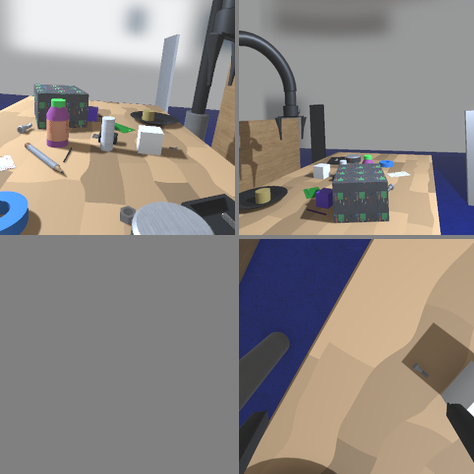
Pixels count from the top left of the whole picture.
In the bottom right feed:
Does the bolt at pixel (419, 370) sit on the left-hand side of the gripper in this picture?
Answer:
No.
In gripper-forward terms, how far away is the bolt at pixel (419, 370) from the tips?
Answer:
Approx. 15.2 cm.
